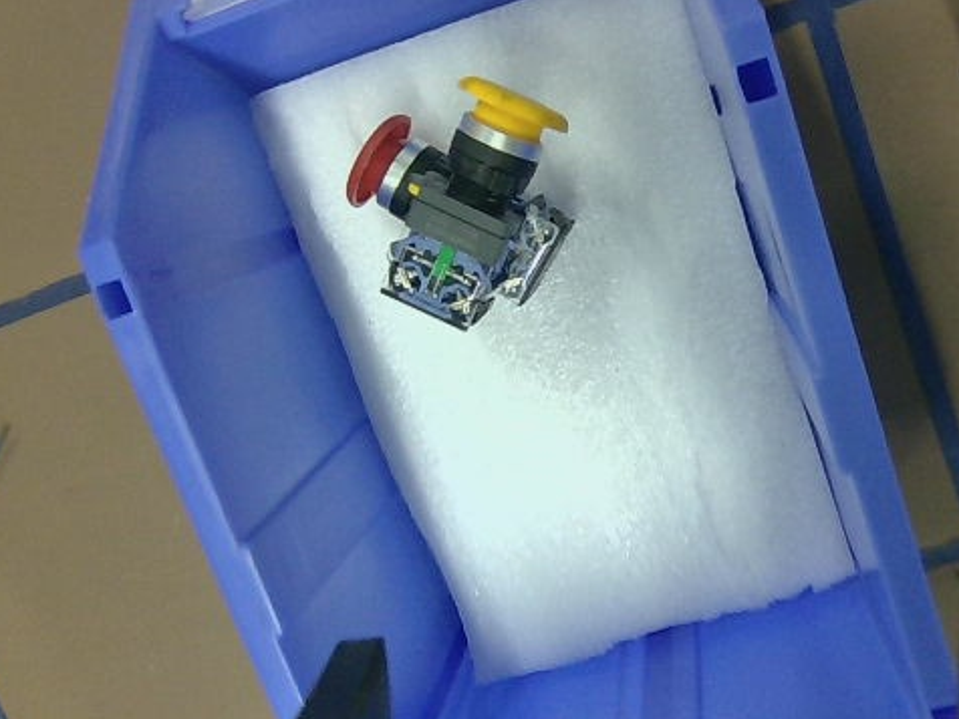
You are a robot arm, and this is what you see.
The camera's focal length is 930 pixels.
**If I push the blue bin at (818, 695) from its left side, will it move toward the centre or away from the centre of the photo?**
away from the centre

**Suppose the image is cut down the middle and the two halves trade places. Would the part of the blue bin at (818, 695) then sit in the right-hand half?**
no

